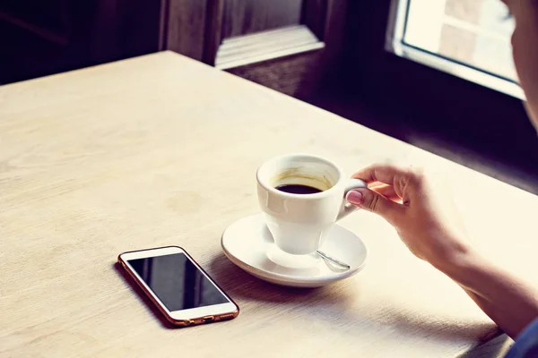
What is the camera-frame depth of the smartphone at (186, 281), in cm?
134.5
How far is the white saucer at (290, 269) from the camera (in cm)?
140.1
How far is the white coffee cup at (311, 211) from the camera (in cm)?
137.9
